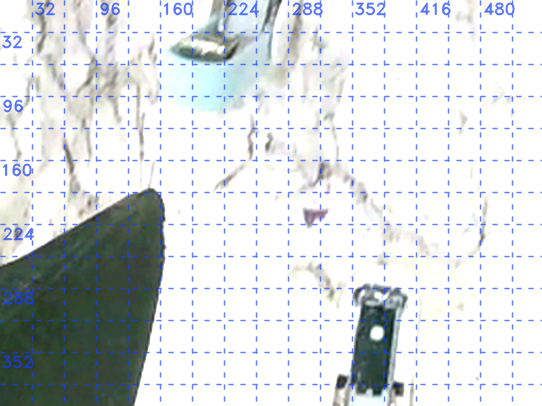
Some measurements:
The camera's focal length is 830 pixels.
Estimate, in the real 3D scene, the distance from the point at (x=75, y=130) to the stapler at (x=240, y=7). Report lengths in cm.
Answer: 7.9 centimetres.
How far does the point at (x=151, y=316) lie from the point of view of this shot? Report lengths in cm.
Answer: 15.1 centimetres.
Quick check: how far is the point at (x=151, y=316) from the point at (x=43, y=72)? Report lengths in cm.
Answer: 20.0 centimetres.
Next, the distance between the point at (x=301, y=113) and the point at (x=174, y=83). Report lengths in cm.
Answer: 7.5 centimetres.
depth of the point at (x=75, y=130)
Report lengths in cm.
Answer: 32.3 centimetres.
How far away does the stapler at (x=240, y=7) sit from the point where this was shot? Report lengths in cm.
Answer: 29.5 centimetres.
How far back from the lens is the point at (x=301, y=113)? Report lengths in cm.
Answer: 31.1 centimetres.
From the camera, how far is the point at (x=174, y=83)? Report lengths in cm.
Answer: 24.7 centimetres.
